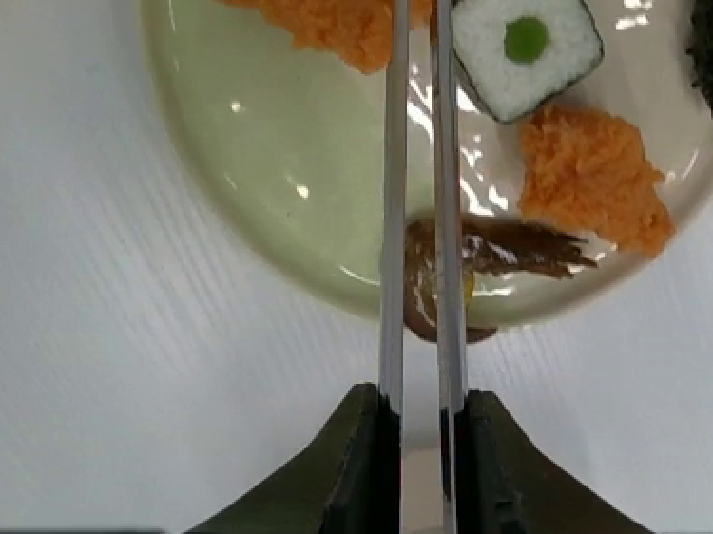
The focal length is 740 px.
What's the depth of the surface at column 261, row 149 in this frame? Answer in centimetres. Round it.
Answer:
25 centimetres.
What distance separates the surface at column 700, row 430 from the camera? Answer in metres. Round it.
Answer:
0.30 metres.
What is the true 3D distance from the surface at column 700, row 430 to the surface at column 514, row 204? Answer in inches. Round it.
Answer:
5 inches.
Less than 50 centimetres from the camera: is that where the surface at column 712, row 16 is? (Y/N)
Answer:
Y.
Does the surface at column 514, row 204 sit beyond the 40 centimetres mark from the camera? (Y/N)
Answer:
N.
